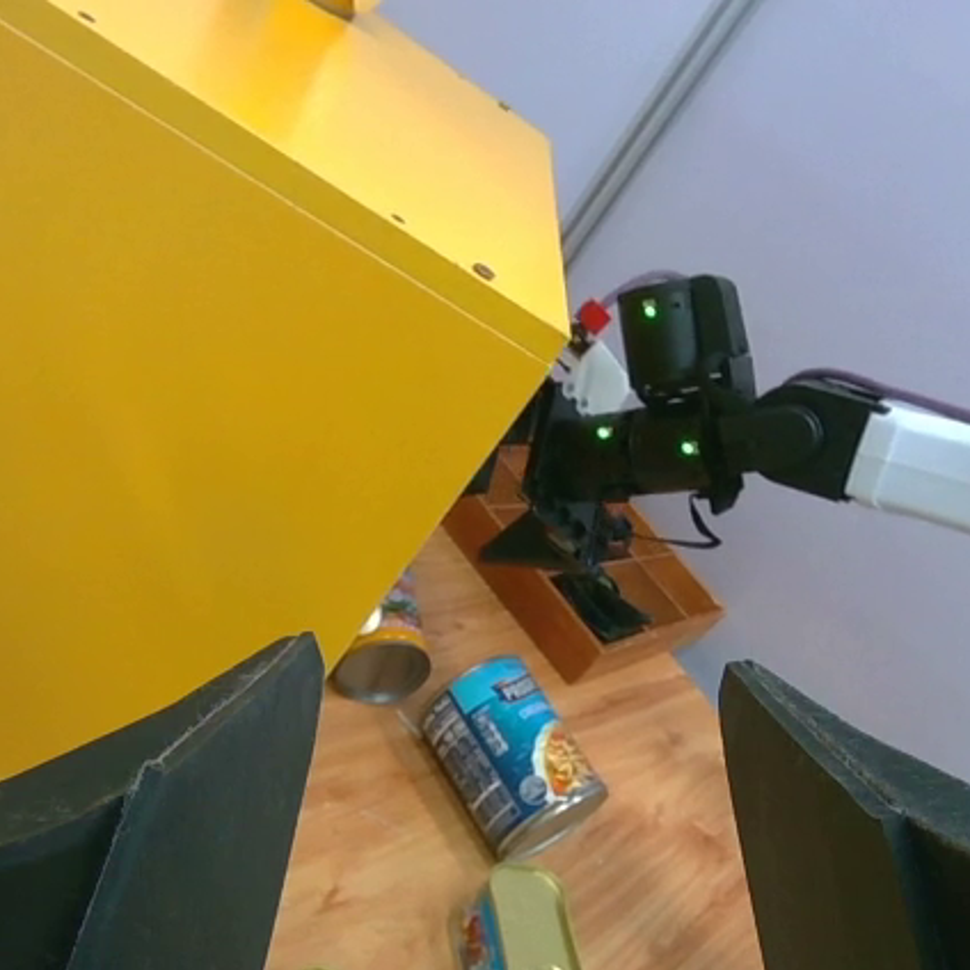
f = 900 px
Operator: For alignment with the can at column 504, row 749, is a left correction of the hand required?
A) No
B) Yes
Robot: B
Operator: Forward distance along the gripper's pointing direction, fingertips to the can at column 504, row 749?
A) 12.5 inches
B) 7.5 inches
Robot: B
